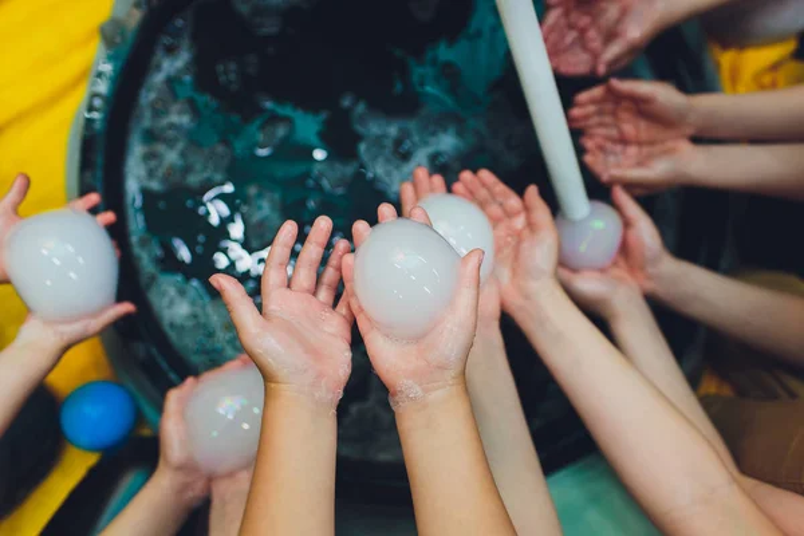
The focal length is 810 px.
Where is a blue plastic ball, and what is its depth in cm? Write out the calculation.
Pixel: (98, 416)
Endpoints: (62, 430), (133, 401)
Size in pixels = sqrt((133 - 62)**2 + (430 - 401)**2) = 77 px
Actual size ~ 7.0 cm
Depth = focal length * actual size / size in pixels = 810 * 7.0 / 77 = 73.6 cm
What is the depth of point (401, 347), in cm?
53.8
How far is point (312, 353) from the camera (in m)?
0.54
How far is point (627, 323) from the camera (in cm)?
72.6
